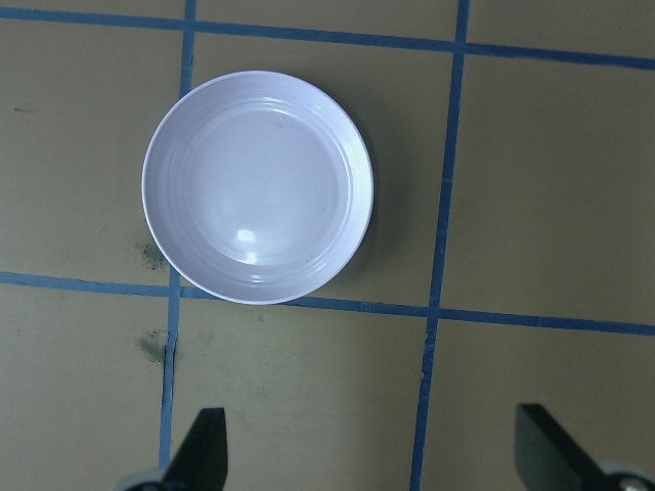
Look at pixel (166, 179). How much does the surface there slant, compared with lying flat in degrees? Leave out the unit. 31
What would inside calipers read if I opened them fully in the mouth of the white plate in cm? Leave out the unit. 18.9
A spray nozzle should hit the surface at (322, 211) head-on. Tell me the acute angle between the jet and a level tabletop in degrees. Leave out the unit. 87
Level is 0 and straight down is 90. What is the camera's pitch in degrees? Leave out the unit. 86
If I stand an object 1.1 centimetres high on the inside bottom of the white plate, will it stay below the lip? yes
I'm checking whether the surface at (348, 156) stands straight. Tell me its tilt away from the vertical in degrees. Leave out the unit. 53
